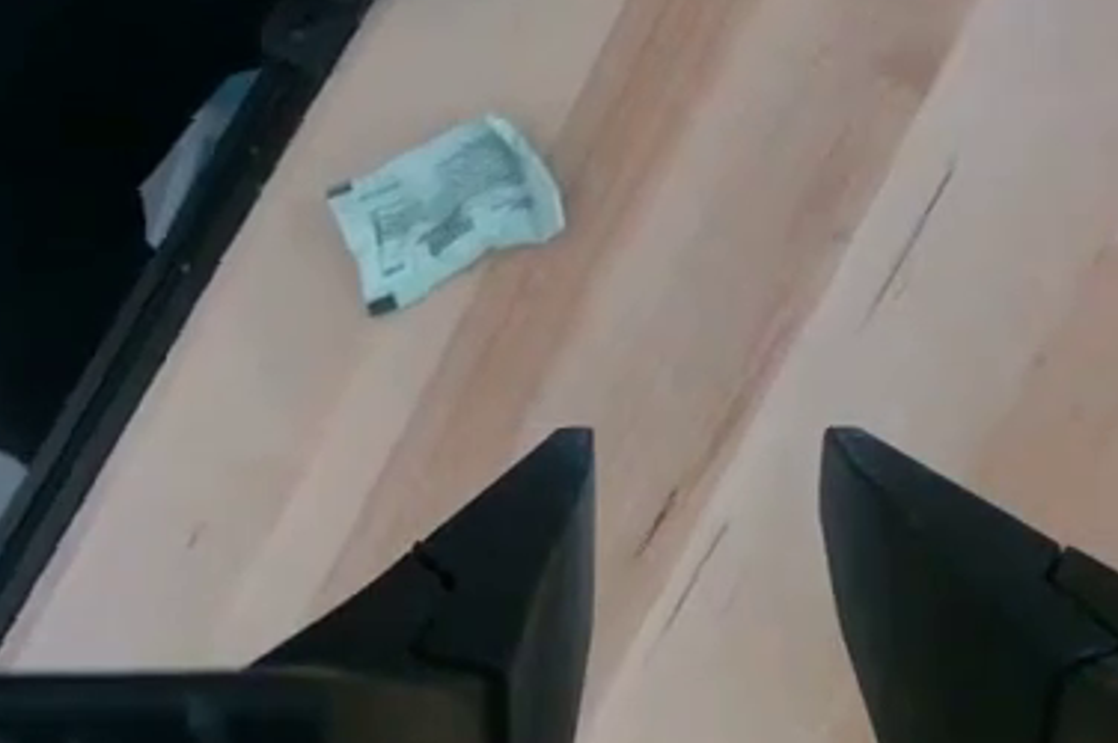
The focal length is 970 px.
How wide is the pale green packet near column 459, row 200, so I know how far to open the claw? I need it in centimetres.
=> 3.1 cm
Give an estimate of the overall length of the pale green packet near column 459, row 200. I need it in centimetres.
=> 4.9 cm
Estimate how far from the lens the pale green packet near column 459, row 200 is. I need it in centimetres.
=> 22.4 cm
